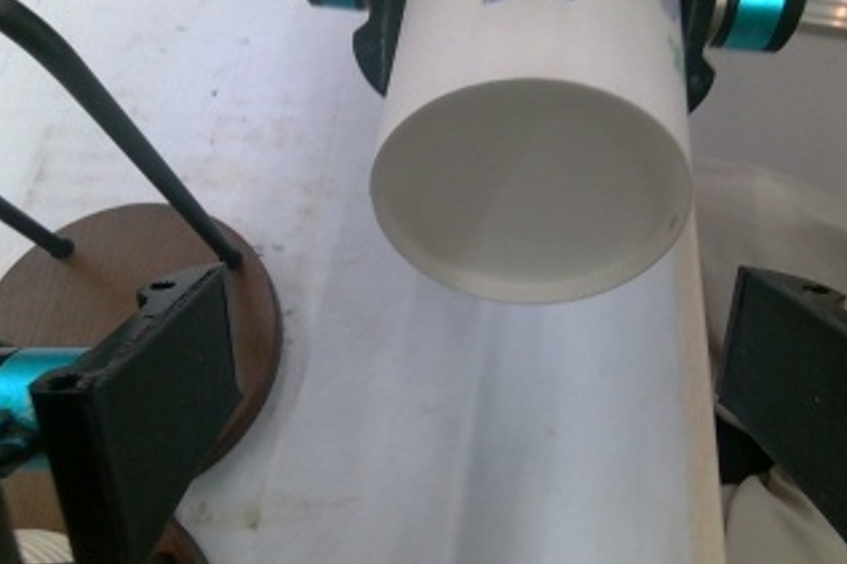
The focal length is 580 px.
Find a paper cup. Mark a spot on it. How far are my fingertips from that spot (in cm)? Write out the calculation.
Where the fingertips would meet: at (474, 324), depth: about 11.4 cm
Paper cup: at (533, 191), depth: about 9.8 cm
Forward = object depth - fingertip depth = 9.8 - 11.4 = -1.6 cm
Right of the fingertips: about 0.9 cm
Down from the fingertips: about -2.4 cm
Straight-line distance = sqrt(forward^2 + right^2 + down^2) = sqrt((-1.6)^2 + 0.9^2 + (-2.4)^2) = 3.0 cm
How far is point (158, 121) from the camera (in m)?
0.251
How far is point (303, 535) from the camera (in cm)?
18.5
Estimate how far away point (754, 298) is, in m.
0.095
